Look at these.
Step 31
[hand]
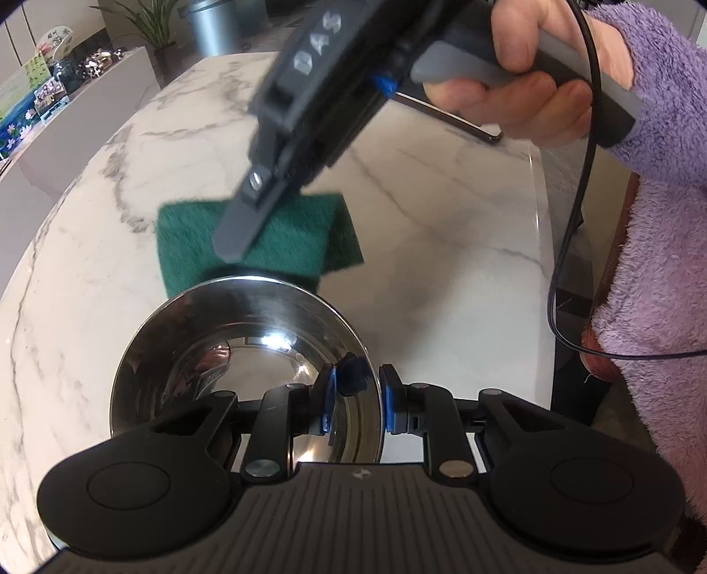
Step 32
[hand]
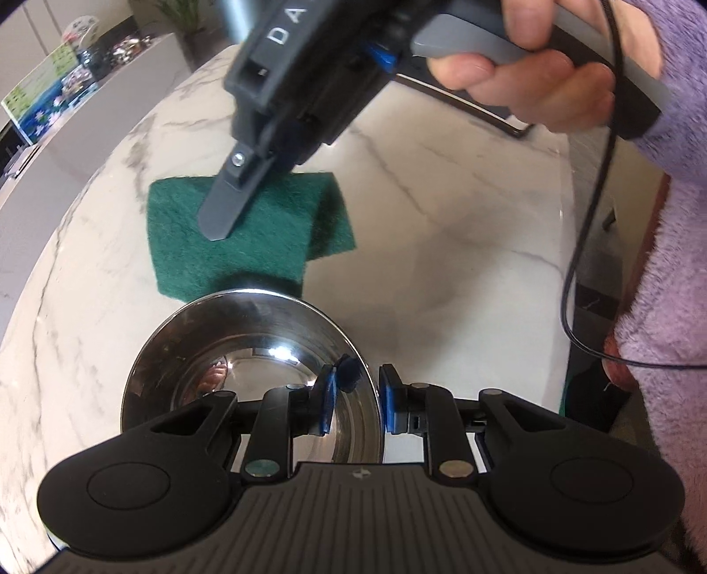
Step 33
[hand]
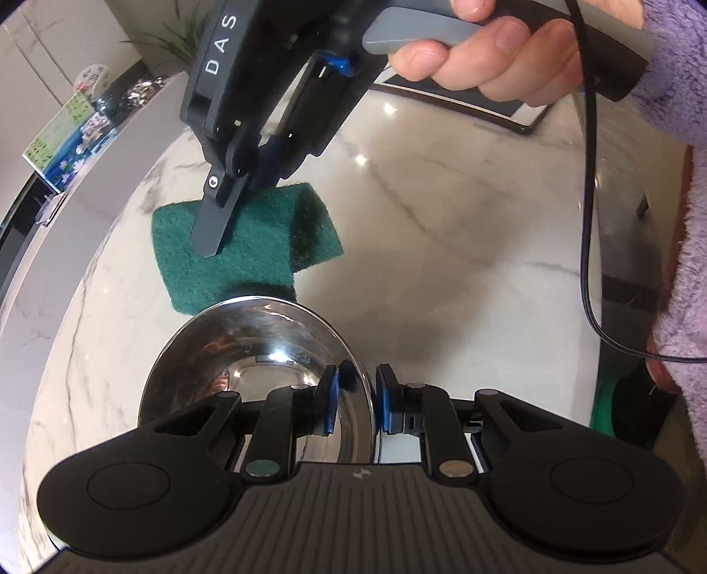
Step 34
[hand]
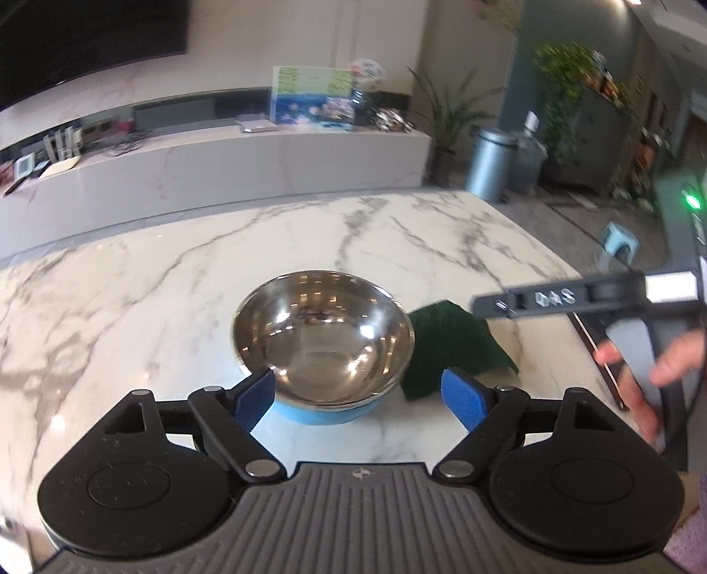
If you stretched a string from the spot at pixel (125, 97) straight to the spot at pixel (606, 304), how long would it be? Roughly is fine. 1758 millimeters.
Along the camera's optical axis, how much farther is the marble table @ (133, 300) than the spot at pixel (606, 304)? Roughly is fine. 179 millimeters.
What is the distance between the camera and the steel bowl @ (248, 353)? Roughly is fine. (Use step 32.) 171 millimeters.
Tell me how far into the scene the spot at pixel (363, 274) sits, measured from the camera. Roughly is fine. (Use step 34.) 415 millimeters.
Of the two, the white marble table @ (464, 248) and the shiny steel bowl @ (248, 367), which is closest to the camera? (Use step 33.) The shiny steel bowl.
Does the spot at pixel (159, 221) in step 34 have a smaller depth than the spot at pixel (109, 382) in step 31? No.
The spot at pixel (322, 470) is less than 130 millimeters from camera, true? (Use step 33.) Yes.
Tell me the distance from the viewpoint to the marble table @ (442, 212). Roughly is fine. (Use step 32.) 255 millimeters.
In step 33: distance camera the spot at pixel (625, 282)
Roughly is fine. 565 millimeters.
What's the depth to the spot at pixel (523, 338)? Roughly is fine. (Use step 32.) 206 millimeters.
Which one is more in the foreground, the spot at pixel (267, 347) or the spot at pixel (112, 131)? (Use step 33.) The spot at pixel (267, 347).
